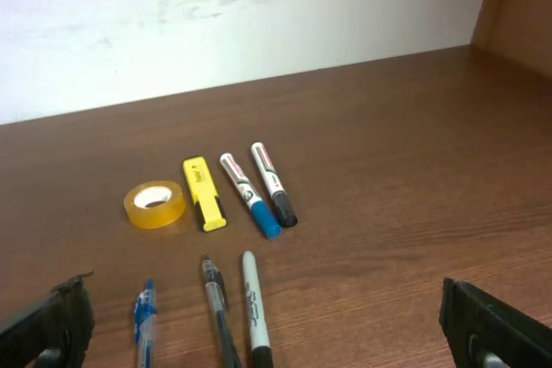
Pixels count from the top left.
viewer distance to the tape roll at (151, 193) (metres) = 0.369
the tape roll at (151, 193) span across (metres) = 0.054
